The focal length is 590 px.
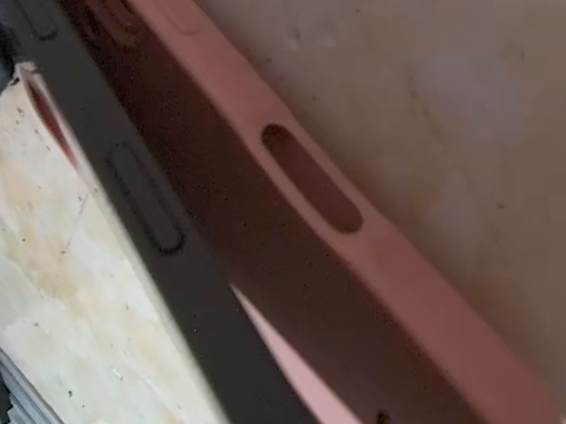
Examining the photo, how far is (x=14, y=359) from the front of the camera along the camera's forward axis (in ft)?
1.276

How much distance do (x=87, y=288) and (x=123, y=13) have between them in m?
0.151

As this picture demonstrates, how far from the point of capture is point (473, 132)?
3.20 inches

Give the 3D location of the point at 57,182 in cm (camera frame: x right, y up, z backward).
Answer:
(-7.9, 1.1, -21.2)

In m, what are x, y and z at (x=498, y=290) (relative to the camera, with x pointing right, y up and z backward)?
(0.034, -0.011, -0.092)

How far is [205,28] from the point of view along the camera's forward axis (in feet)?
0.332

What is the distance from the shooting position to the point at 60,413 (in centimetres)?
35.5

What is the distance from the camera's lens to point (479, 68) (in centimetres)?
7.5

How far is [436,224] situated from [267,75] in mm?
39

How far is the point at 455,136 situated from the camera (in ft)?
0.275

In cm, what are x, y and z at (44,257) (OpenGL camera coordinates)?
(-10.1, -1.7, -25.9)

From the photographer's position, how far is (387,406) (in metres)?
0.097

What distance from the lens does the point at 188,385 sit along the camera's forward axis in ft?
0.664

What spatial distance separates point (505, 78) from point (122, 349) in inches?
7.65

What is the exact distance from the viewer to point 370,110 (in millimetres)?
92
